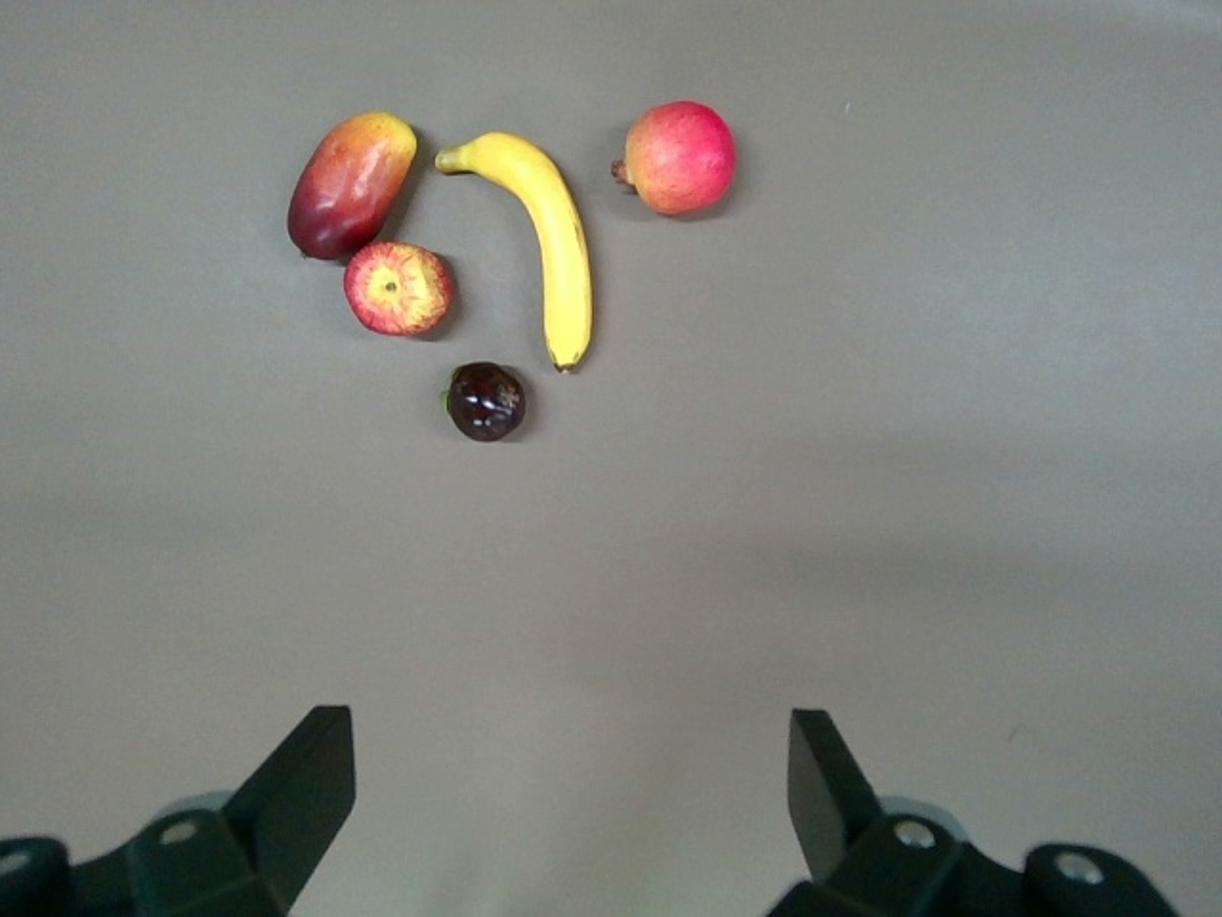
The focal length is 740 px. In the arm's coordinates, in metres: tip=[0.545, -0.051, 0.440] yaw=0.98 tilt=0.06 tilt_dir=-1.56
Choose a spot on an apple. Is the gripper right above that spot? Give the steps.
Apple: pixel (398, 289)
Going straight down, the gripper lands at: (633, 475)
Offset right in the picture ≈ -0.165 m
Offset up in the picture ≈ 0.146 m
Picture right, in the arm's axes = (cos(yaw), sin(yaw)) = (cos(0.98), sin(0.98)) = (0.557, 0.830)
Picture up, in the arm's axes = (-sin(yaw), cos(yaw)) = (-0.830, 0.557)
Move = offset right × picture right + offset up × picture up = -0.165 × (0.557, 0.830) + 0.146 × (-0.830, 0.557) = (-0.213, -0.056) m
Target = tip + move = (0.545, -0.051) + (-0.213, -0.056) = (0.332, -0.107) m
Length of the move = √((-0.213)² + (-0.056)²) = 0.220 m
Lined up (within 0.02 m)? 0.220 ≥ 0.02, so no
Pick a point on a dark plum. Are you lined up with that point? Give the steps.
Dark plum: pixel (489, 402)
Going straight down, the gripper lands at: (633, 475)
Offset right in the picture ≈ -0.105 m
Offset up in the picture ≈ 0.063 m
Picture right, in the arm's axes = (cos(yaw), sin(yaw)) = (cos(0.98), sin(0.98)) = (0.557, 0.830)
Picture up, in the arm's axes = (-sin(yaw), cos(yaw)) = (-0.830, 0.557)
Move = offset right × picture right + offset up × picture up = -0.105 × (0.557, 0.830) + 0.063 × (-0.830, 0.557) = (-0.111, -0.052) m
Target = tip + move = (0.545, -0.051) + (-0.111, -0.052) = (0.434, -0.103) m
Length of the move = √((-0.111)² + (-0.052)²) = 0.123 m
Lined up (within 0.02 m)? 0.123 ≥ 0.02, so no
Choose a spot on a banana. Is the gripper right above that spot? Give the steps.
Banana: pixel (547, 230)
Going straight down, the gripper lands at: (633, 475)
Offset right in the picture ≈ -0.059 m
Offset up in the picture ≈ 0.188 m
Picture right, in the arm's axes = (cos(yaw), sin(yaw)) = (cos(0.98), sin(0.98)) = (0.557, 0.830)
Picture up, in the arm's axes = (-sin(yaw), cos(yaw)) = (-0.830, 0.557)
Move = offset right × picture right + offset up × picture up = -0.059 × (0.557, 0.830) + 0.188 × (-0.830, 0.557) = (-0.189, 0.056) m
Target = tip + move = (0.545, -0.051) + (-0.189, 0.056) = (0.356, 0.005) m
Length of the move = √((-0.189)² + 0.056²) = 0.197 m
Lined up (within 0.02 m)? 0.197 ≥ 0.02, so no
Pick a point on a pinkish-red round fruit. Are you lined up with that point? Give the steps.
Pinkish-red round fruit: pixel (678, 157)
Going straight down, the gripper lands at: (633, 475)
Offset right in the picture ≈ 0.038 m
Offset up in the picture ≈ 0.228 m
Picture right, in the arm's axes = (cos(yaw), sin(yaw)) = (cos(0.98), sin(0.98)) = (0.557, 0.830)
Picture up, in the arm's axes = (-sin(yaw), cos(yaw)) = (-0.830, 0.557)
Move = offset right × picture right + offset up × picture up = 0.038 × (0.557, 0.830) + 0.228 × (-0.830, 0.557) = (-0.168, 0.159) m
Target = tip + move = (0.545, -0.051) + (-0.168, 0.159) = (0.377, 0.108) m
Length of the move = √((-0.168)² + 0.159²) = 0.231 m
Lined up (within 0.02 m)? 0.231 ≥ 0.02, so no
